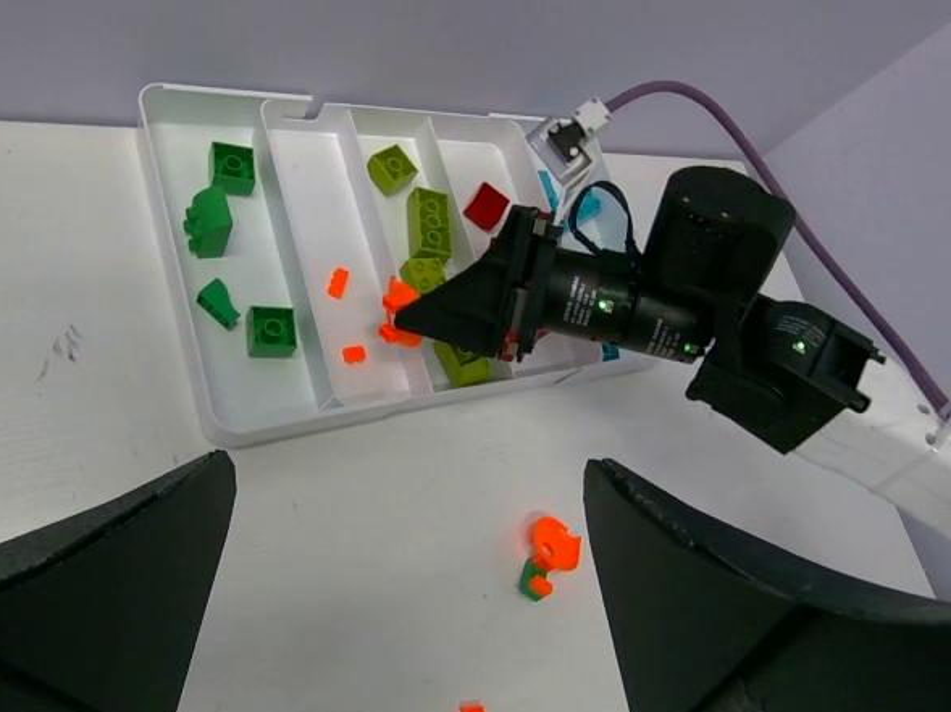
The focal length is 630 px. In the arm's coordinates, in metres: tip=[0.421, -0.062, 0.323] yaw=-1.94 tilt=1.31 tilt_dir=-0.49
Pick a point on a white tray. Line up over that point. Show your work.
White tray: pixel (304, 420)
Spot straight below the gripper: (217, 587)
Offset right in the picture ~ 0.036 m
Offset up in the picture ~ 0.107 m
Picture right, in the arm's axes = (cos(yaw), sin(yaw)) = (cos(-1.94), sin(-1.94)) = (-0.361, -0.933)
Picture up, in the arm's axes = (-sin(yaw), cos(yaw)) = (0.933, -0.361)
Move = offset right * picture right + offset up * picture up = 0.036 * (-0.361, -0.933) + 0.107 * (0.933, -0.361) = (0.087, -0.072) m
New position = tip + move = (0.421, -0.062) + (0.087, -0.072) = (0.508, -0.134) m
Distance to move = sqrt(0.087**2 + (-0.072)**2) = 0.113 m
Lined up already (within 0.02 m)? 0.113 >= 0.02, so no
